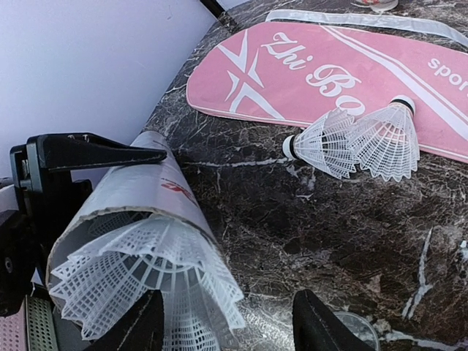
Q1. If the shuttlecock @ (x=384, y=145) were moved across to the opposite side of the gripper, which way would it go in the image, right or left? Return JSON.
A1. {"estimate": "left"}

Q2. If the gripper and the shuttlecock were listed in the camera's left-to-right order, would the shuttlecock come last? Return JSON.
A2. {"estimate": "yes"}

